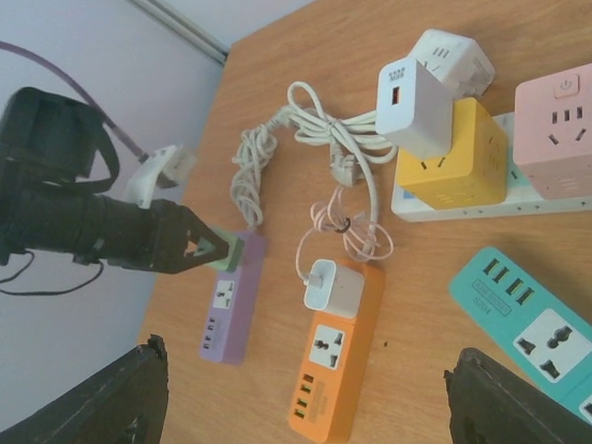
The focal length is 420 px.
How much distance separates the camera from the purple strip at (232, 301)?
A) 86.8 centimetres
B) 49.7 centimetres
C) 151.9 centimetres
B

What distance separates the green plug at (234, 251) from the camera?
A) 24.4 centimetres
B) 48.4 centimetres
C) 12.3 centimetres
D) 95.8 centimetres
B

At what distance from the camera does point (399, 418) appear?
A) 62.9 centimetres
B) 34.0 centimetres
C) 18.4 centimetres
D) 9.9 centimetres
B

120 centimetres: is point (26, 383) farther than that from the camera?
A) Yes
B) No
B

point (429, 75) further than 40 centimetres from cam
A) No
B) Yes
A

